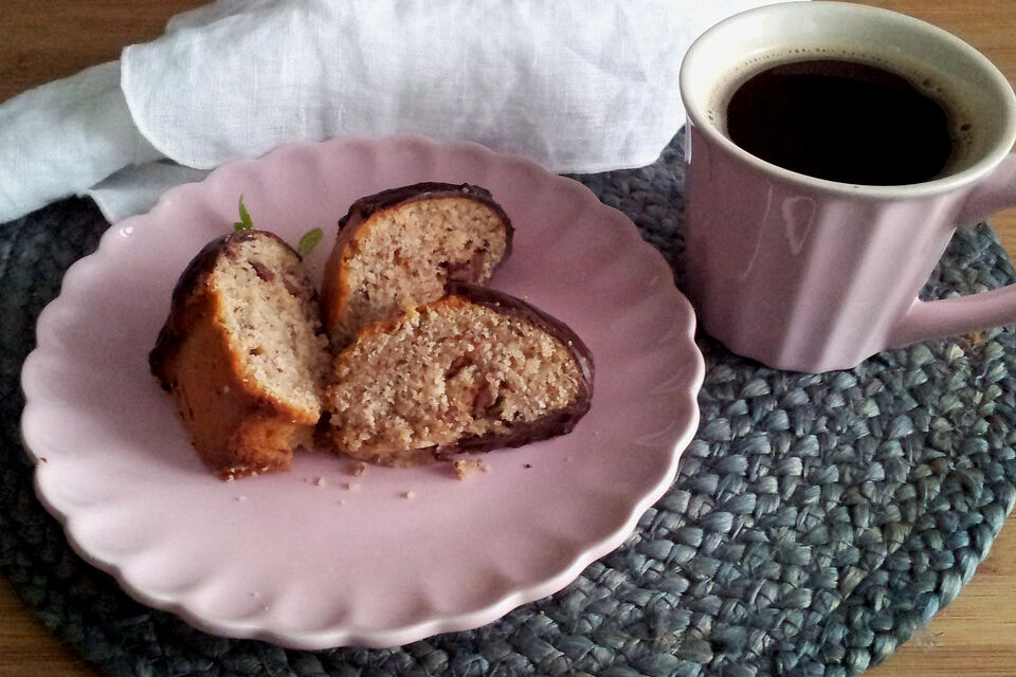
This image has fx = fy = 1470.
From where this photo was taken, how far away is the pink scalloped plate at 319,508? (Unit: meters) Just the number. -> 0.431
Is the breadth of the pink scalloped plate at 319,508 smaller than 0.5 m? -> Yep
